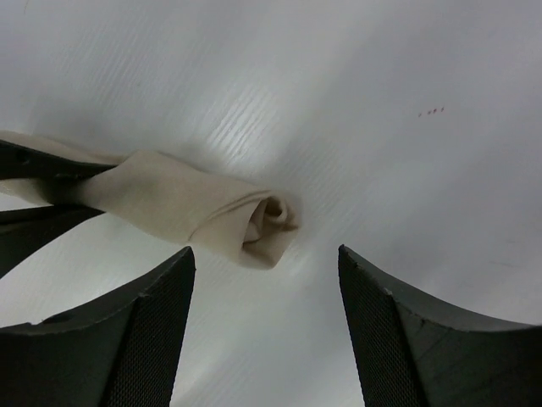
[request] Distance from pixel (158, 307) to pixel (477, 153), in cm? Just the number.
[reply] 18.5
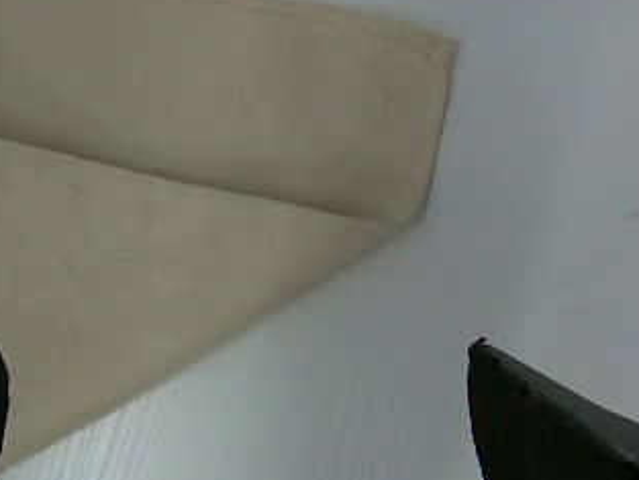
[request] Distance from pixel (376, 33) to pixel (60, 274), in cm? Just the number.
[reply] 20.5
